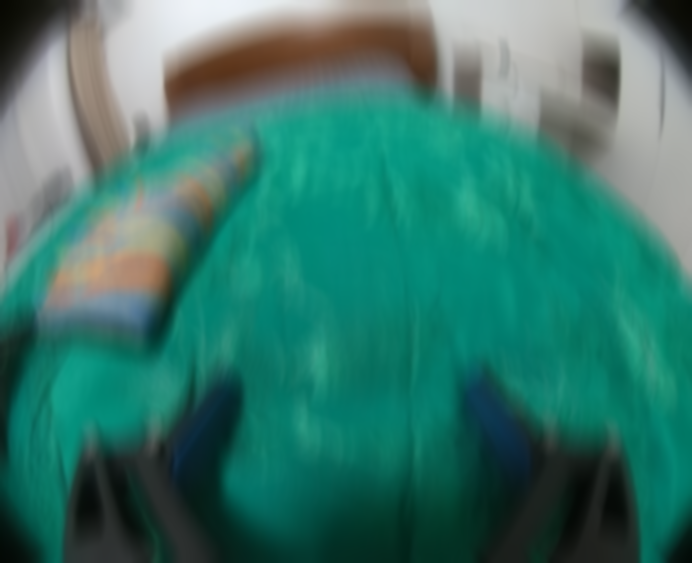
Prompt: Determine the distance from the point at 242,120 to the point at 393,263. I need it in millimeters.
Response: Close to 887 millimetres.

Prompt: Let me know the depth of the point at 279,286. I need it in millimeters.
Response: I'd estimate 125 millimetres.

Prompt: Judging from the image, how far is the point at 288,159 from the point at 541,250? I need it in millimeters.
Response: Around 245 millimetres, point to point.

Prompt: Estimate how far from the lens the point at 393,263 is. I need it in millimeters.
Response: Somewhere near 131 millimetres.

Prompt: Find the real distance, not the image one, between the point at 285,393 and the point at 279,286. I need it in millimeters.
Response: Somewhere around 54 millimetres.

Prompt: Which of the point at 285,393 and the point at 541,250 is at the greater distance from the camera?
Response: Probably the point at 541,250.

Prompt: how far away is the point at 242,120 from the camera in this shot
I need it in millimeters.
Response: It's about 692 millimetres away.

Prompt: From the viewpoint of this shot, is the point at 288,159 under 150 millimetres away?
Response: No

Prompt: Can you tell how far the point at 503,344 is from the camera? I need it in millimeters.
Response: Depth: 96 millimetres.

